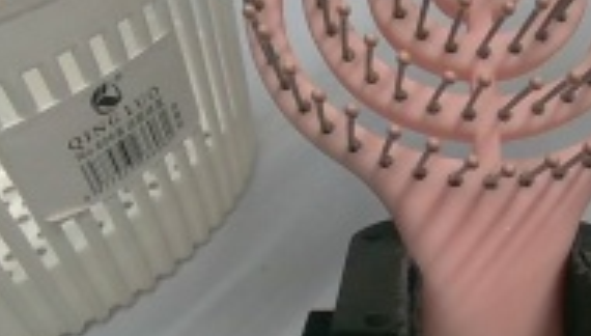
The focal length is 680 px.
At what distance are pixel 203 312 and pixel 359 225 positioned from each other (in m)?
0.057

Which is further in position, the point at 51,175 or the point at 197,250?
the point at 197,250

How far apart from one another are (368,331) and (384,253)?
0.019 metres

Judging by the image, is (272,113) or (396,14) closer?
(396,14)

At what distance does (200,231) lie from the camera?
0.220 meters

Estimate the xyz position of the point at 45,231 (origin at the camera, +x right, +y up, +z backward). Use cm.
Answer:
(-6.0, -1.6, -17.8)

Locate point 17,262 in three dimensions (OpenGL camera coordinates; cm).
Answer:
(-6.8, -2.4, -18.3)

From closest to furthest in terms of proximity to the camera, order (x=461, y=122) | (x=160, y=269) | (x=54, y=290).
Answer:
(x=461, y=122)
(x=54, y=290)
(x=160, y=269)

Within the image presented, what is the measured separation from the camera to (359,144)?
8.1 centimetres

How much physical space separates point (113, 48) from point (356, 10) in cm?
18.6

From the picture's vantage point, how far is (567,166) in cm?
7.7

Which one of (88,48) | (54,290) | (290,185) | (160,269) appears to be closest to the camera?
(88,48)

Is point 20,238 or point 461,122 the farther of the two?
point 20,238

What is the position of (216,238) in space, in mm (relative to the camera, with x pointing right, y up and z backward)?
(-25, -23, -231)

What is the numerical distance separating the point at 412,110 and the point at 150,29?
11.4 centimetres

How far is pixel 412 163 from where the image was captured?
0.077 meters

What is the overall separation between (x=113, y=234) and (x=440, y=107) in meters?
0.134

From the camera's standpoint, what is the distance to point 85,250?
188mm

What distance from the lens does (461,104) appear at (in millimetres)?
77

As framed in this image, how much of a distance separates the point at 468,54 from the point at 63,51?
0.354ft

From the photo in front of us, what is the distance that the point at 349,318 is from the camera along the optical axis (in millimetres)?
75

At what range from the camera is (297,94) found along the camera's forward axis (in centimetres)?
8.4

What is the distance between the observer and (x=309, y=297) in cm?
20.6
